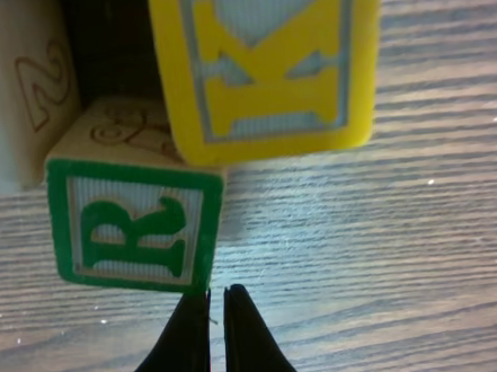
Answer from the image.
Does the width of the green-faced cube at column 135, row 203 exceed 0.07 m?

nope

